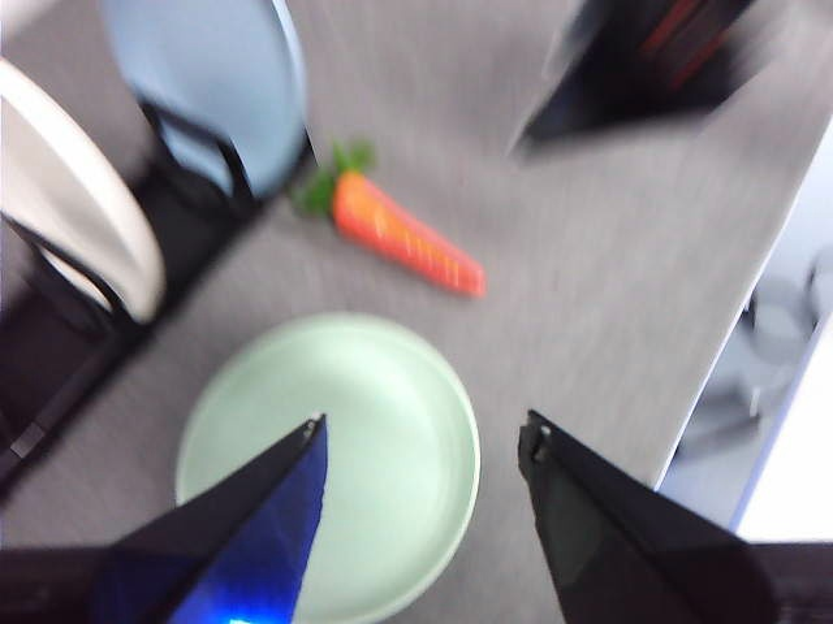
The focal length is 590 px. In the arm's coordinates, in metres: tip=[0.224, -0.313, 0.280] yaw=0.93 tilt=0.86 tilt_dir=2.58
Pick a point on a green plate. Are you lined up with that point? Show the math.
Green plate: pixel (353, 443)
Where the gripper would land if it went straight down: (470, 575)
Offset right in the picture: about -0.076 m
Offset up in the picture: about 0.082 m
Picture right, in the arm's axes = (cos(yaw), sin(yaw)) = (cos(0.93), sin(0.93)) = (0.598, 0.802)
Picture up, in the arm's axes = (-sin(yaw), cos(yaw)) = (-0.802, 0.598)
Move = offset right * picture right + offset up * picture up = -0.076 * (0.598, 0.802) + 0.082 * (-0.802, 0.598) = (-0.111, -0.012) m
Target = tip + move = (0.224, -0.313) + (-0.111, -0.012) = (0.113, -0.325) m
Distance to move = sqrt((-0.111)^2 + (-0.012)^2) = 0.112 m
Lined up (within 0.02 m)? 0.112 >= 0.02, so no
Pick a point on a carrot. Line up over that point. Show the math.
Carrot: pixel (405, 239)
Where the gripper would land if it went straight down: (470, 575)
Offset right in the picture: about -0.039 m
Offset up in the picture: about 0.227 m
Picture right, in the arm's axes = (cos(yaw), sin(yaw)) = (cos(0.93), sin(0.93)) = (0.598, 0.802)
Picture up, in the arm's axes = (-sin(yaw), cos(yaw)) = (-0.802, 0.598)
Move = offset right * picture right + offset up * picture up = -0.039 * (0.598, 0.802) + 0.227 * (-0.802, 0.598) = (-0.205, 0.104) m
Target = tip + move = (0.224, -0.313) + (-0.205, 0.104) = (0.019, -0.209) m
Distance to move = sqrt((-0.205)^2 + 0.104^2) = 0.230 m
Lined up before the move (within 0.02 m)? 0.230 >= 0.02, so no
